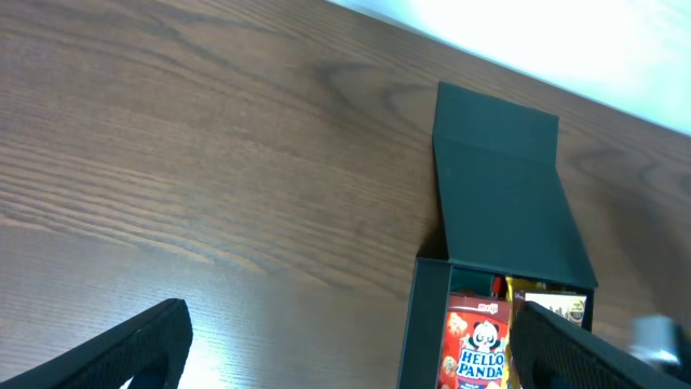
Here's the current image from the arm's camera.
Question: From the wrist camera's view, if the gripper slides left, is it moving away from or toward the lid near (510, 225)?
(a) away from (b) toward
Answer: (a)

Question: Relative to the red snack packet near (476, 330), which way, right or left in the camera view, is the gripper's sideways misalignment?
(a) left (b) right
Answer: (a)

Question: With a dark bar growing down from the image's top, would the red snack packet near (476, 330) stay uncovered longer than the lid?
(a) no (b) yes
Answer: (b)

